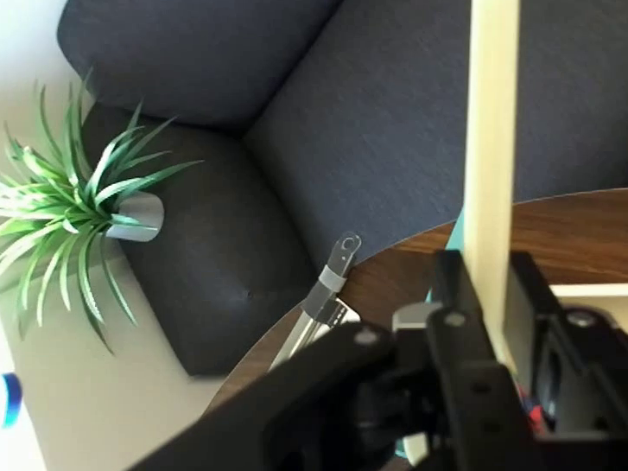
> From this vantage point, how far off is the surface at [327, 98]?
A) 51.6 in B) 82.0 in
A
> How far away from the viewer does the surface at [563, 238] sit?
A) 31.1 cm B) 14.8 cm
A
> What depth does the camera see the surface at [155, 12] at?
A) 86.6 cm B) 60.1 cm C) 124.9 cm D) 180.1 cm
C
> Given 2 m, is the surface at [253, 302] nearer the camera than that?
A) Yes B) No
A
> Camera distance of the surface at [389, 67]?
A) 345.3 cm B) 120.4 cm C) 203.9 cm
B
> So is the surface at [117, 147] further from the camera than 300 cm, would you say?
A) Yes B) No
B
